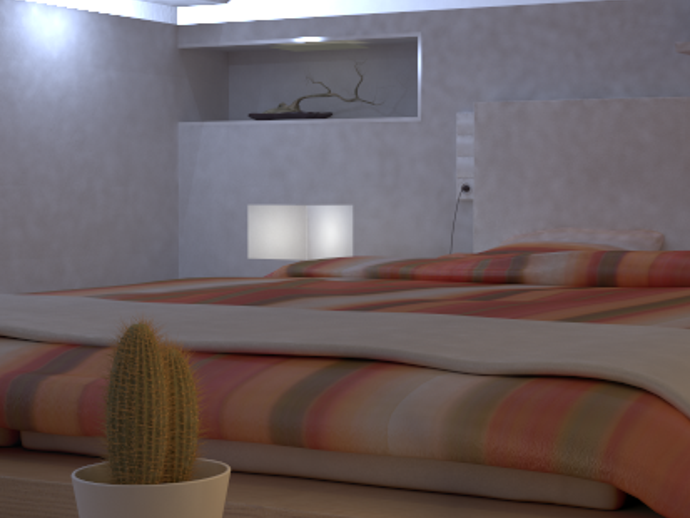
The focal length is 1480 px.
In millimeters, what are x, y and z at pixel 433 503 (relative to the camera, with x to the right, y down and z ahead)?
(97, 267, 1617)

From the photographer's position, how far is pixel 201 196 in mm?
5502

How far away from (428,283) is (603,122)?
1215 millimetres

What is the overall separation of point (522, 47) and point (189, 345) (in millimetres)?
3034

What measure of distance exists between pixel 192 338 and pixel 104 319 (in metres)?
0.31

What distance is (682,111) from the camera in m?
4.37

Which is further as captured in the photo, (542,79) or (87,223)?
(87,223)

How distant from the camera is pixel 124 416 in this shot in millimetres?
1367

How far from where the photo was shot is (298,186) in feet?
17.3

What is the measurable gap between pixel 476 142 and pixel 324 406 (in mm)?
3143

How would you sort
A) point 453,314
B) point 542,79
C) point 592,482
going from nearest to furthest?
point 592,482 → point 453,314 → point 542,79

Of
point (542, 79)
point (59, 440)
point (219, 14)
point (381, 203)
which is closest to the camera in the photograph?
point (59, 440)

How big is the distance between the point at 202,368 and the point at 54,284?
3.27 meters

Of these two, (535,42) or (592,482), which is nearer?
(592,482)

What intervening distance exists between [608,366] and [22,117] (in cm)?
358

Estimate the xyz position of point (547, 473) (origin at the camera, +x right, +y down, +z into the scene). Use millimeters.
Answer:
(217, 231, 1584)

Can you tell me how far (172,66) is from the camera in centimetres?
552

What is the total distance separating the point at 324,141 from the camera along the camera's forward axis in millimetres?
5202

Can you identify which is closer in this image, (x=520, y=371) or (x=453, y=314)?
(x=520, y=371)

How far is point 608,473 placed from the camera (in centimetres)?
149

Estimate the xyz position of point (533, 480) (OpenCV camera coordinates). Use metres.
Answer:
(0.20, 0.24, 1.59)

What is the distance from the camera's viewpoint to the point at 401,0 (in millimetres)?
5011

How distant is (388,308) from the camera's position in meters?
2.59
